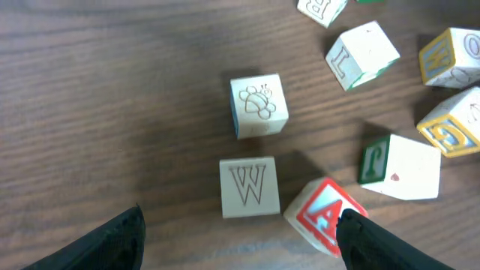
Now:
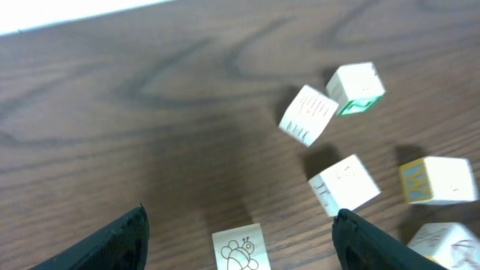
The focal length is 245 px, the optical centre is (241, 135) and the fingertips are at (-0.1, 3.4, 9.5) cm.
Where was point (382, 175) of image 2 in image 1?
[401, 59]
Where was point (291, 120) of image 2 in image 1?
out of view
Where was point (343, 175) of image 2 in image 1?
[365, 36]
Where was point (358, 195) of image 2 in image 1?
[379, 59]
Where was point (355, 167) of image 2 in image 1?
[377, 32]
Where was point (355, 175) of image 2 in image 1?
[376, 37]
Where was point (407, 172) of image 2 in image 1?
[427, 54]
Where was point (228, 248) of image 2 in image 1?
[246, 92]
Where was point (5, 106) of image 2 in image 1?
out of view
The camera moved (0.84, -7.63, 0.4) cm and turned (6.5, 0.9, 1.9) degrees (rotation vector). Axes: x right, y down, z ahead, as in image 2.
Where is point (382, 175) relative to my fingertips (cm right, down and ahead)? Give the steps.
Same point in image 1: (401, 59)
Lens distortion: small
With the camera's turn undone = (401, 59) rotated by (-6.5, -0.9, -1.9) degrees = (389, 84)
Shift in y = 84 - 175 = -91 px
Pixels from centre = 84 - 135 = -51 px
Depth = (focal length * move down - pixels from centre * move ahead) / shift = (245 * (-7.63) - (-51) * 0.4) / (-91) = (-1869.35 - (-20.4)) / (-91) = -1848.95 / (-91) = 20.3 cm
Right of the camera ≈ 11.9 cm
Down from the camera ≈ 3.3 cm
Offset = (right, down, depth) - fingertips = (11.9, 3.3, 20.3) - (-0.1, 3.4, 9.5) = (12.0, -0.1, 10.8) cm
Between the fingers? no
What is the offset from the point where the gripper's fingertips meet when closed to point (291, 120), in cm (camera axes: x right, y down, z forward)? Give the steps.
Same point in image 1: out of view, so can't triangulate
Estimated depth ≈ 18.9 cm
Right of the camera = (x - centre x) * depth / focal length = (291 - 241) * 18.9 / 245 = 3.9 cm
Down from the camera = (y - centre y) * depth / focal length = (120 - 135) * 18.9 / 245 = -1.2 cm
Offset = (right, down, depth) - fingertips = (3.9, -1.2, 18.9) - (-0.1, 3.4, 9.5) = (4.0, -4.6, 9.4) cm
Between the fingers? no
